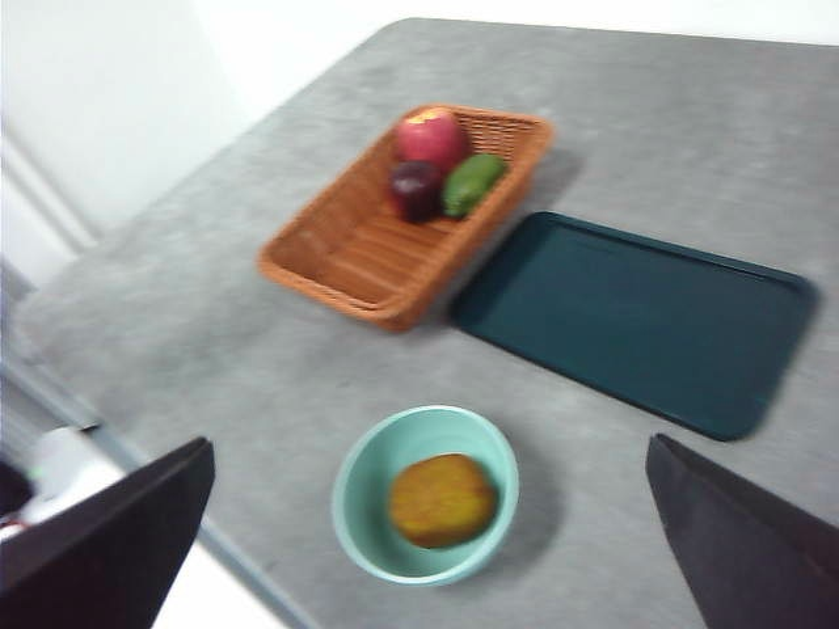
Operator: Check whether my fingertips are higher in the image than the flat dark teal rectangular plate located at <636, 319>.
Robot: No.
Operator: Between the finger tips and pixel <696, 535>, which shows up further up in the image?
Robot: In the image, the finger tips appear further up.
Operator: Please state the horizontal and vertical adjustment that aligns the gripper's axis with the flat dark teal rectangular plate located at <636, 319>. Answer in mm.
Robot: It's 169 millimeters to the right and 109 millimeters down in the gripper's frame.
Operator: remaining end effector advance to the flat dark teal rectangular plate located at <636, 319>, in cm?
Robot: Close to 34.7 centimeters.
